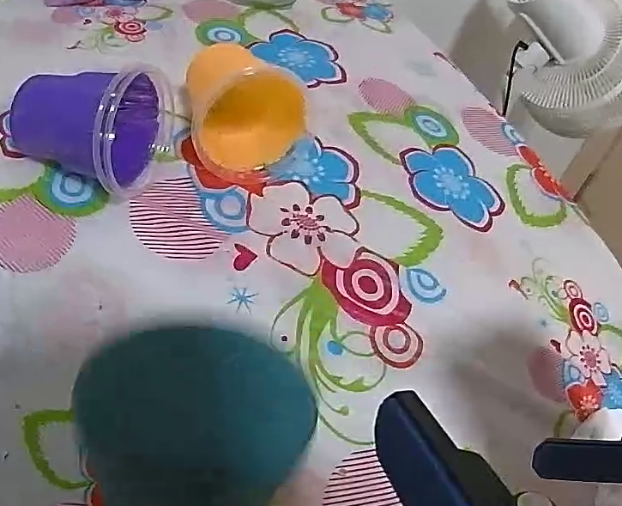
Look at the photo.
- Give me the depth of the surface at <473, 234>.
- 13.7 inches
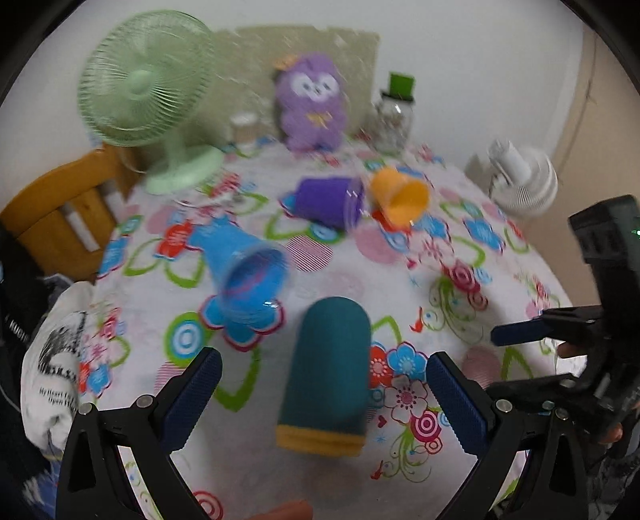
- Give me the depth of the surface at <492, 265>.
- 11.4 inches
